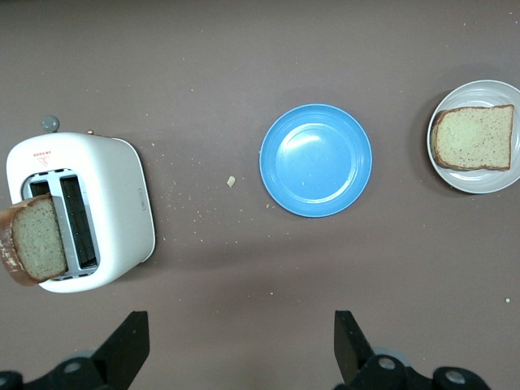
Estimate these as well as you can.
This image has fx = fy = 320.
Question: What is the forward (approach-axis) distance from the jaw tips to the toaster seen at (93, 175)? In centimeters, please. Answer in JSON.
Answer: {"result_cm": 26}

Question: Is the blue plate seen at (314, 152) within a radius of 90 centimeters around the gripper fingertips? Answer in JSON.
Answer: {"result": true}

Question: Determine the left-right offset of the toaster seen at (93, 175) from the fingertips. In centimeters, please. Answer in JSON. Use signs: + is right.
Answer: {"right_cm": -22}

